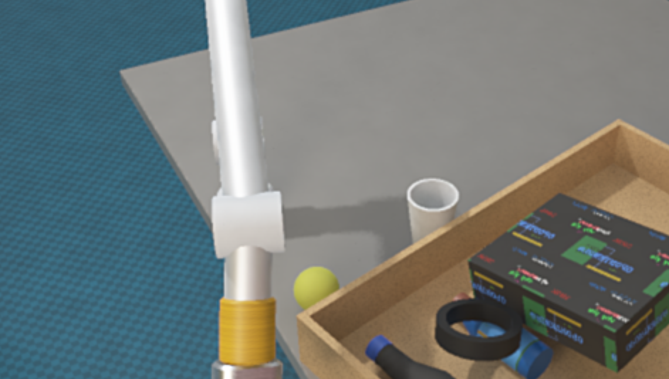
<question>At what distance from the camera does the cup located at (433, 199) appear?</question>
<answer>The cup located at (433, 199) sits about 1.24 m away.</answer>
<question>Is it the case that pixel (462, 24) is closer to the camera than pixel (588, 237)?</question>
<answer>no</answer>
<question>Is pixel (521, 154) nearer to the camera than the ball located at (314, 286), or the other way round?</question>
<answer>The closer one is the ball located at (314, 286).</answer>
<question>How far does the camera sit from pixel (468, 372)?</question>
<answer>Maybe 1.10 m.</answer>
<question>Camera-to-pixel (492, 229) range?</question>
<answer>1.26 m or so.</answer>
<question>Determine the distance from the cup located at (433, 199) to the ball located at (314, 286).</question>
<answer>Estimated: 0.21 m.</answer>
